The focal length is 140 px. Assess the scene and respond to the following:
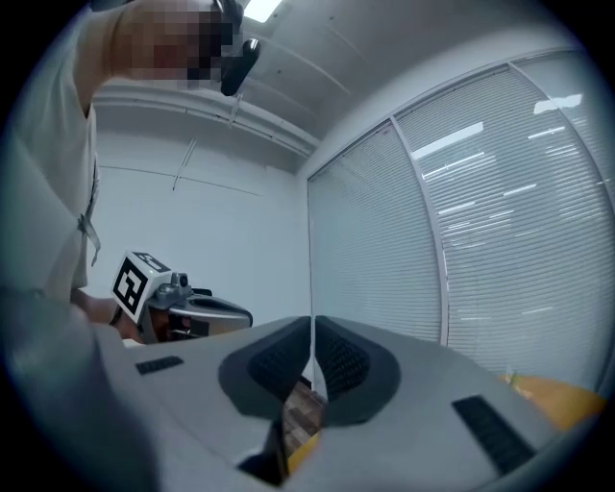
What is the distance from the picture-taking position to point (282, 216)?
5.416 ft

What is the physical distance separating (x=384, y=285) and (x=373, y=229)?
38.6cm

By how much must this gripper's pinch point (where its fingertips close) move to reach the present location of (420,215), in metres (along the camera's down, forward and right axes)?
(-0.216, 0.601, 0.645)

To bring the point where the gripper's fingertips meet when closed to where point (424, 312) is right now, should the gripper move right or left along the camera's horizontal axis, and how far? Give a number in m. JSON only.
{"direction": "right", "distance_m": 0.637}

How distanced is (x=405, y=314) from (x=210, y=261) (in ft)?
4.96

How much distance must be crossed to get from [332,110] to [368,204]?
1.43 metres

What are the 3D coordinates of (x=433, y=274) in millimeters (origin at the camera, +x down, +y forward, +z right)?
(161, 622, 659)

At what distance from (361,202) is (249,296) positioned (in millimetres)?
1270

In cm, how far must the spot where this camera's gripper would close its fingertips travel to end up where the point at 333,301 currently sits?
114.6

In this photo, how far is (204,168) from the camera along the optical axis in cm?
121.4

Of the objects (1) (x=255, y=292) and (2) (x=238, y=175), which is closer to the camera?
(1) (x=255, y=292)

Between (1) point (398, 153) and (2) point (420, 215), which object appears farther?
(1) point (398, 153)

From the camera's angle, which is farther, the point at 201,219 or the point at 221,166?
the point at 221,166

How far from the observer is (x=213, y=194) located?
4.072 ft

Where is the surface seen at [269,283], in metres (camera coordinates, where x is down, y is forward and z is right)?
(0.398, 1.390, -0.398)

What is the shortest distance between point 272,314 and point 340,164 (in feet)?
5.23

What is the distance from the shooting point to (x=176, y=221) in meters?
1.00

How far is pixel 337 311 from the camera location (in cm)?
110.7

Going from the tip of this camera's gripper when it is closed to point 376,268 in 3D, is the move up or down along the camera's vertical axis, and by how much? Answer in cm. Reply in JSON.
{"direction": "down", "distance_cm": 11.0}

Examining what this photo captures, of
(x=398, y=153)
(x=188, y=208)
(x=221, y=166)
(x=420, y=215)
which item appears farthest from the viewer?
(x=221, y=166)

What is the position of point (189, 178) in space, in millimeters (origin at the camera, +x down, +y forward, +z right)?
(-648, 1114, -1175)

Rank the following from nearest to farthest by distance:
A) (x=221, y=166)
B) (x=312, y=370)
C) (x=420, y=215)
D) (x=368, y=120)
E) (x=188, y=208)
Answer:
(x=420, y=215) → (x=368, y=120) → (x=188, y=208) → (x=312, y=370) → (x=221, y=166)

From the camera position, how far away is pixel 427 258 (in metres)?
0.66

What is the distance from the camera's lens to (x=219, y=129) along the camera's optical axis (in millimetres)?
1365

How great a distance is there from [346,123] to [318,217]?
1.04m

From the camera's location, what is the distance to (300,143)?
153.9cm

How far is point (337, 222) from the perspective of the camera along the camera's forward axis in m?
1.22
